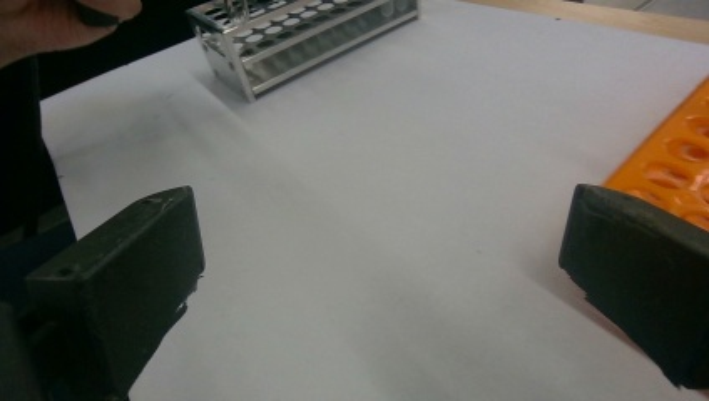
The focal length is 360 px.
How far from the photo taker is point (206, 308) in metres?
0.211

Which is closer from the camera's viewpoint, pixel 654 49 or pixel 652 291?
pixel 652 291

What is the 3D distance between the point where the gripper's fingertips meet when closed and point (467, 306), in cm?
10.3

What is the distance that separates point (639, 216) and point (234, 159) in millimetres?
288

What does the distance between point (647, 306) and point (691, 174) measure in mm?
141

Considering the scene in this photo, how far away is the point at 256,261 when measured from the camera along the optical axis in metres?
0.230

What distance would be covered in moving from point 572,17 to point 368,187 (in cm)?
36.8

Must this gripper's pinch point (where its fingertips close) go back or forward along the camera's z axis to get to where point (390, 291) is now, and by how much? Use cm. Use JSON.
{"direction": "forward", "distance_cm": 8.9}

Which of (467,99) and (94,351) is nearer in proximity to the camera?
(94,351)

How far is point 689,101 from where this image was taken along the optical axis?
197mm

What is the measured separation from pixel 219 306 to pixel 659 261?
0.204 m

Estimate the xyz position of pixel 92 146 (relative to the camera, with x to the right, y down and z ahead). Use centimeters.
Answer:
(-26.0, -5.4, 35.9)

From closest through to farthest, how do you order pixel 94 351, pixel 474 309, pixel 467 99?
1. pixel 94 351
2. pixel 474 309
3. pixel 467 99

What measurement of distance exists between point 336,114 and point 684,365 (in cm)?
30.0

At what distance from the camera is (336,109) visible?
0.338m

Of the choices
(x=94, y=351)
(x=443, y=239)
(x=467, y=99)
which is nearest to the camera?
(x=94, y=351)

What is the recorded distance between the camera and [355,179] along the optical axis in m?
0.269

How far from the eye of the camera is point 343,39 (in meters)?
0.406

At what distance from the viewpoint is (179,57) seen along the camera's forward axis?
0.484 meters

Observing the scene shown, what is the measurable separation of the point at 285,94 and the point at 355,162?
0.141m

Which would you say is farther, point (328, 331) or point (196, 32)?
point (196, 32)

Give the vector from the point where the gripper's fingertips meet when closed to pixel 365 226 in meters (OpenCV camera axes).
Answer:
(-0.001, 0.010, 0.124)

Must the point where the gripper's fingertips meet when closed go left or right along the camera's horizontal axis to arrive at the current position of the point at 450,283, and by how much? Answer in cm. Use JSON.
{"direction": "right", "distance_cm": 4.4}

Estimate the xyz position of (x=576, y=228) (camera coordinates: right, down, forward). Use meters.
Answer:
(0.048, 0.006, 0.078)

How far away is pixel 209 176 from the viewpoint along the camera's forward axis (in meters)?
0.297

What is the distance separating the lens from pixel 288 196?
10.49 inches

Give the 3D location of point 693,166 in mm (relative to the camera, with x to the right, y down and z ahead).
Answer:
(155, -16, 165)
